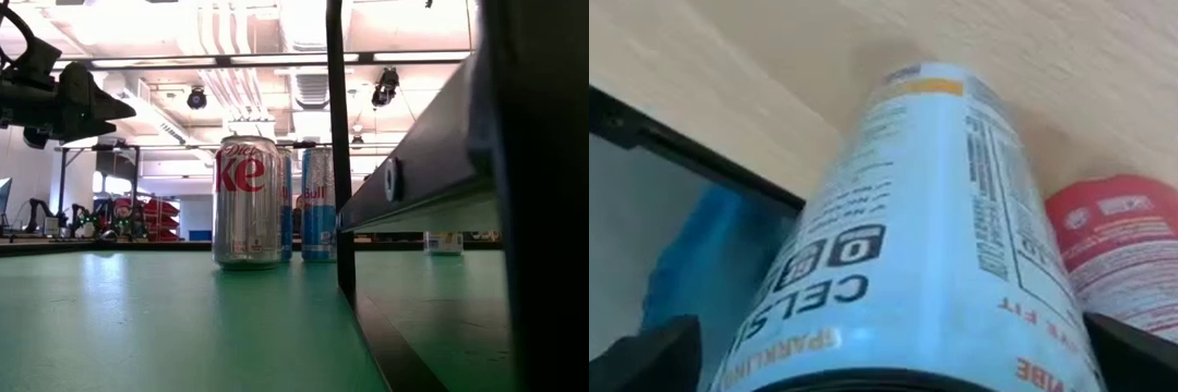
The distance separating the white can seen at 921,306 from the fingertips is 3 cm.
